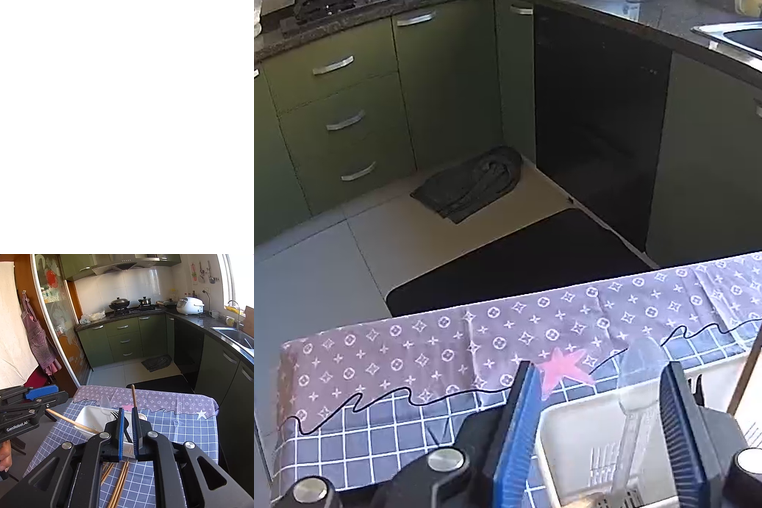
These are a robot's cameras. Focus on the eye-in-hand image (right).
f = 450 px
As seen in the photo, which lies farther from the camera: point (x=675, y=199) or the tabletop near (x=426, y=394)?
point (x=675, y=199)
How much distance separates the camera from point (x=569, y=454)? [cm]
around 22.6 cm
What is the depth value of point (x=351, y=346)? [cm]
around 44.5 cm
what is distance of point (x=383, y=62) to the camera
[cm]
around 146.2 cm
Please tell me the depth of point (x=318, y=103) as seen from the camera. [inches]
around 56.1 in
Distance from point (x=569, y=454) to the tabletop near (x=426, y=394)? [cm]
around 20.3 cm
